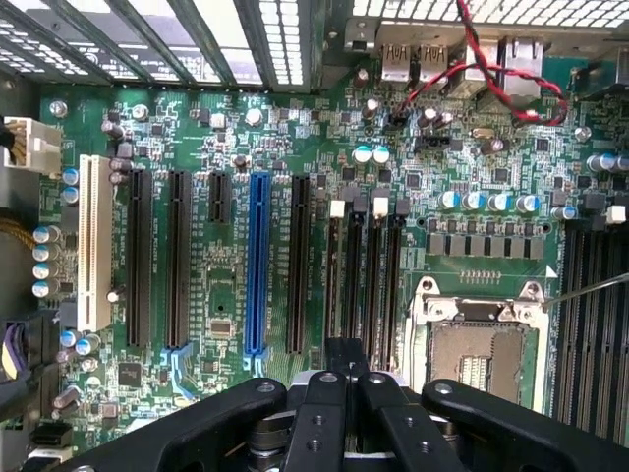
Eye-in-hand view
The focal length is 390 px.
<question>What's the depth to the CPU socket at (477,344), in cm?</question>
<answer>20.2 cm</answer>
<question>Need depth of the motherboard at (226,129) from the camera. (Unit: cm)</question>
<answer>19.8 cm</answer>
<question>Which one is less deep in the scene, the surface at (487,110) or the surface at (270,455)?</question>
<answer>The surface at (270,455)</answer>
